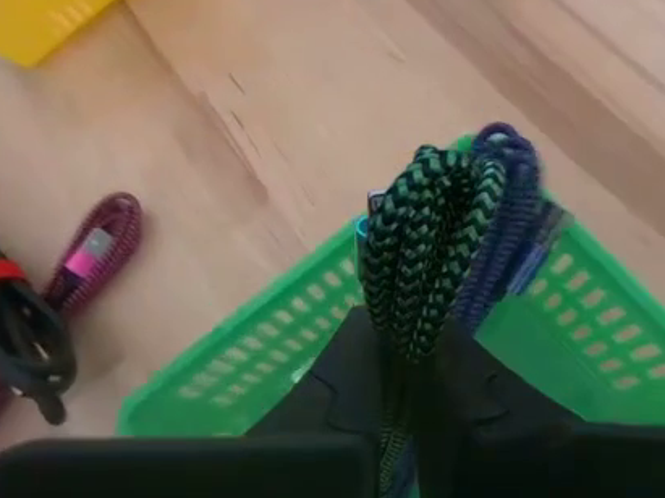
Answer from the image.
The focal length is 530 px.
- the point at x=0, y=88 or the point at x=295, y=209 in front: the point at x=295, y=209
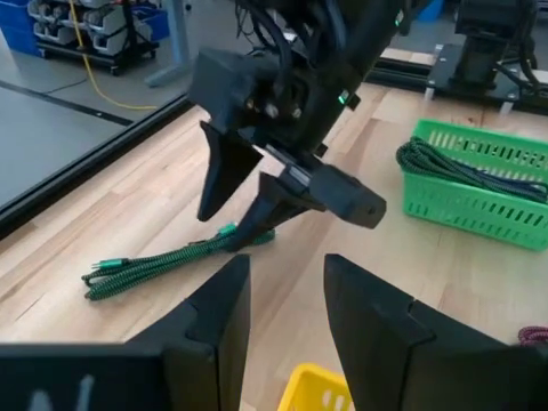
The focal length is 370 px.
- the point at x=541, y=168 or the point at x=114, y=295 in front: the point at x=114, y=295
